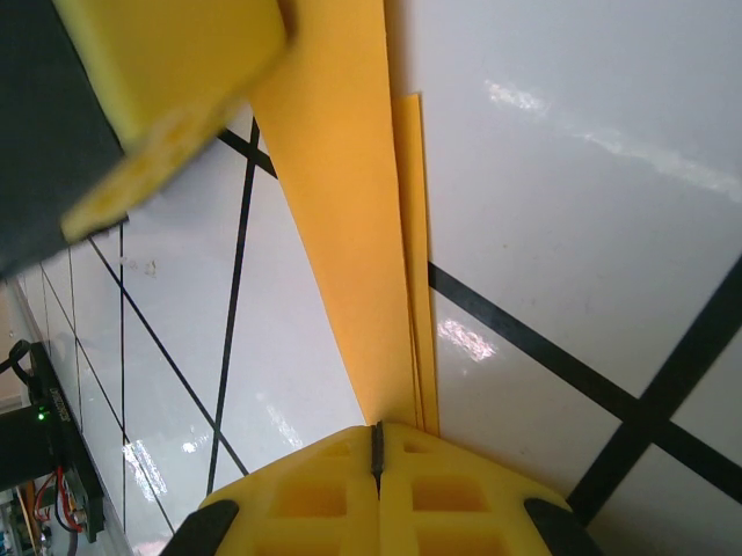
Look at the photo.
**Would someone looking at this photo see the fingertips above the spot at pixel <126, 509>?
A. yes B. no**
A

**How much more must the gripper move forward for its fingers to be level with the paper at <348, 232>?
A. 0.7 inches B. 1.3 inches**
A

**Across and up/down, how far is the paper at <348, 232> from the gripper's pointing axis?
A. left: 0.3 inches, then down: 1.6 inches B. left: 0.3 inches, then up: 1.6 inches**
B

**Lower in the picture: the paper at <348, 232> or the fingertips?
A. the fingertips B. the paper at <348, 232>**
A

